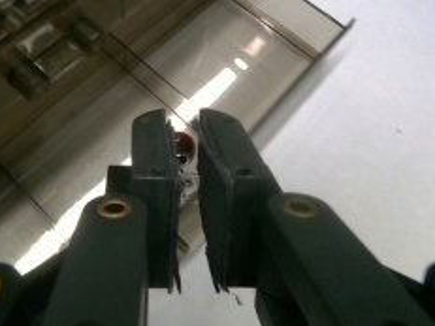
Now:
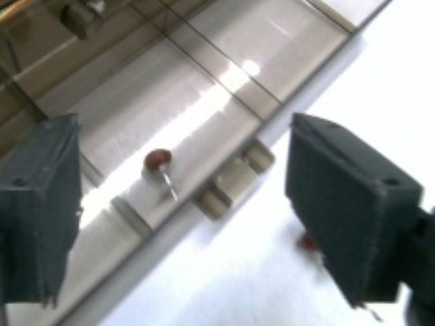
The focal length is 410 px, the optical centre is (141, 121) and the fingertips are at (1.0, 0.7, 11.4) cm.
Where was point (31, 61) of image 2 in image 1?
out of view
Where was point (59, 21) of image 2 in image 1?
[6, 82]
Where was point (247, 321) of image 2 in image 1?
out of view
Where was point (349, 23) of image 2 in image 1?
[311, 48]
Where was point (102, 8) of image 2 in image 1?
[45, 68]
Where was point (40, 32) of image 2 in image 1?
out of view
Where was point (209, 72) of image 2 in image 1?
[169, 106]
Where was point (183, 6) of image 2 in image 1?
[143, 41]
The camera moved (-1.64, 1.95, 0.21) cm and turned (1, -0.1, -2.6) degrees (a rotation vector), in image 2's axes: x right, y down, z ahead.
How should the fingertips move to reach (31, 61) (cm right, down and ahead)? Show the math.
Same point in image 1: out of view, so can't triangulate
Depth ≈ 13.4 cm
Right of the camera = (x − centre x) × depth / focal length = (31 − 141) × 13.4 / 410 = -3.6 cm
Down from the camera = (y − centre y) × depth / focal length = (61 − 121) × 13.4 / 410 = -2.0 cm
From the fingertips = (right, down, depth) − fingertips = (-3.6, -2.0, 13.4) − (1.0, 0.7, 11.4) = (-4.6, -2.7, 2.0) cm
If I closed now, would that point be between the fingertips? no
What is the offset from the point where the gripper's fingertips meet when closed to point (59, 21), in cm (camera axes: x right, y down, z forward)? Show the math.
Same point in image 1: (6, 82)
Lens distortion: small
With the camera's turn undone = (6, 82) rotated by (-1, 0.1, 2.6) degrees = (9, 83)
Shift in y = 83 − 21 = 62 px
Pixels from centre = 83 − 121 = -38 px
Depth = (focal length × move down − pixels from centre × move ahead) / shift = (410 × 1.95 − (-38) × 0.21) / 62 = (799.5 − (-7.98)) / 62 = 807.48 / 62 = 13.0 cm
Right of the camera = (x − centre x) × depth / focal length = (59 − 141) × 13.0 / 410 = -2.6 cm
Down from the camera = (y − centre y) × depth / focal length = (21 − 121) × 13.0 / 410 = -3.2 cm
From the fingertips = (right, down, depth) − fingertips = (-2.6, -3.2, 13.0) − (1.0, 0.7, 11.4) = (-3.6, -3.9, 1.6) cm
If I closed now, would that point be between the fingertips? no
